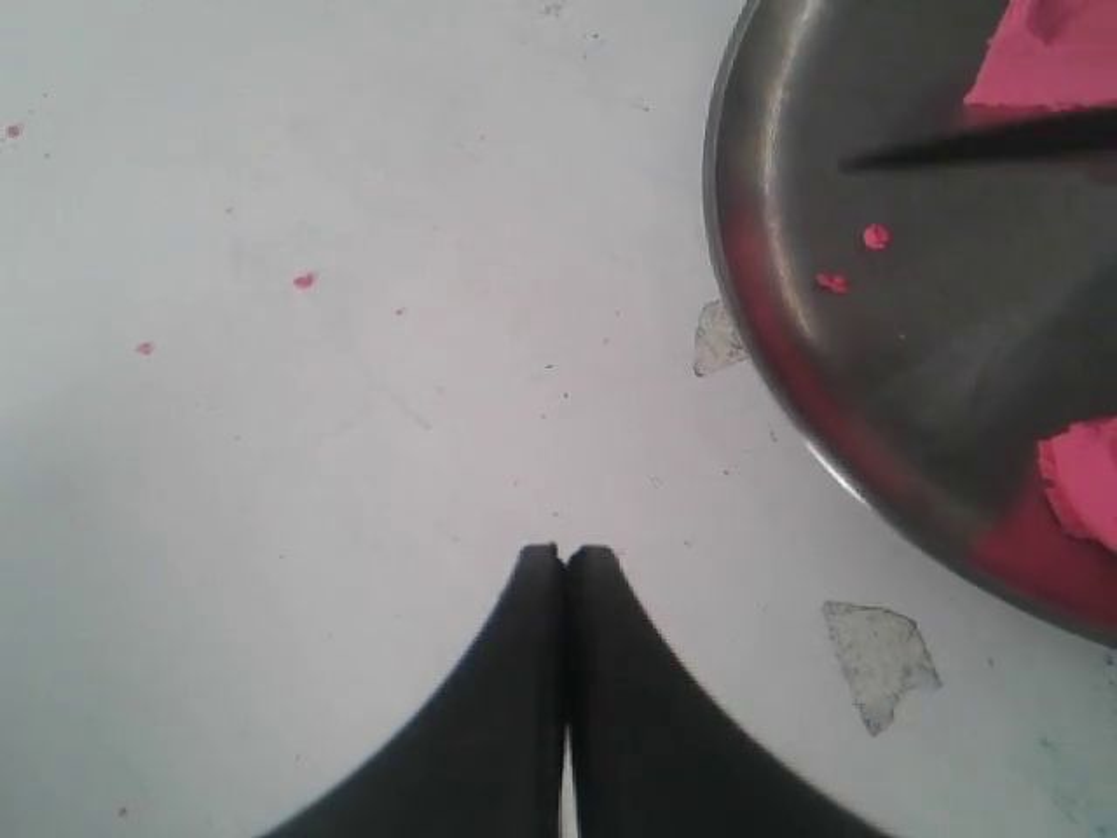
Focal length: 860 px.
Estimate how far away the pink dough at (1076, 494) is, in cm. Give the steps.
Real size ≈ 2.7 cm
Edges: (1076, 425), (1076, 536)
Size in the image = 536 - 425 = 111 px
Depth = focal length × real size / size in the image = 860 × 2.7 / 111 = 20.9 cm
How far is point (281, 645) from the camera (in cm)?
25.3
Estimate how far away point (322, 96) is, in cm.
31.2
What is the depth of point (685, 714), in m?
0.08
